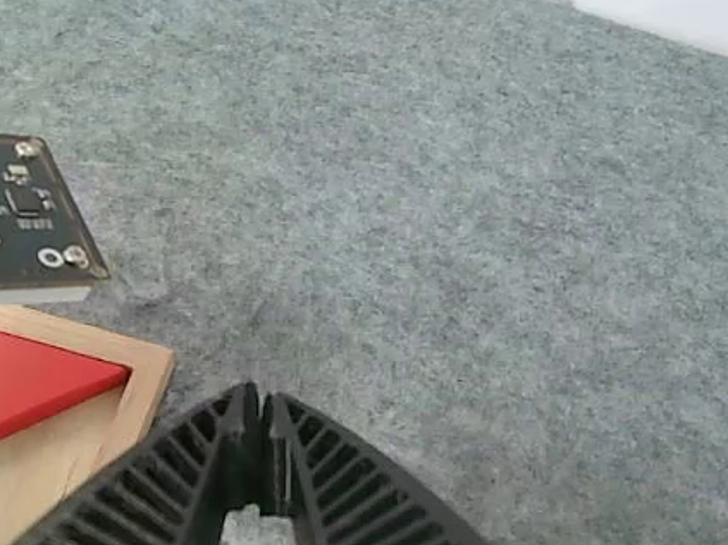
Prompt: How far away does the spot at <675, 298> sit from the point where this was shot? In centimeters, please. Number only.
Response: 29.8

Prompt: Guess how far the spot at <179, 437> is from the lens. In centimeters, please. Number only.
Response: 11.4

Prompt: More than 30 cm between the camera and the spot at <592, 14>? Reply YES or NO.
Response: YES

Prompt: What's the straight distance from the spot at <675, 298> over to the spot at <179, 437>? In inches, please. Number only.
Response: 9.2

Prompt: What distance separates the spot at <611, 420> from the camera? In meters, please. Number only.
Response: 0.266

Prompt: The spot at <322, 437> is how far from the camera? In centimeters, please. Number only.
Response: 11.6

